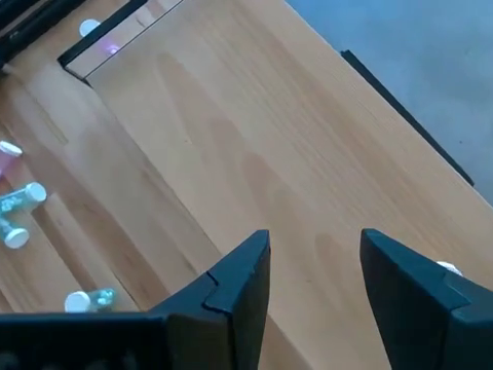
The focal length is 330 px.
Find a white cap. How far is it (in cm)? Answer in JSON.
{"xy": [78, 299], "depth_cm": 37.1}
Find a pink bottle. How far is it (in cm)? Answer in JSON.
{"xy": [7, 152], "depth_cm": 46.4}
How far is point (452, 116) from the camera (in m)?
1.297
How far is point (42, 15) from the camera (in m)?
0.498
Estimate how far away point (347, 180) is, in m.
0.282
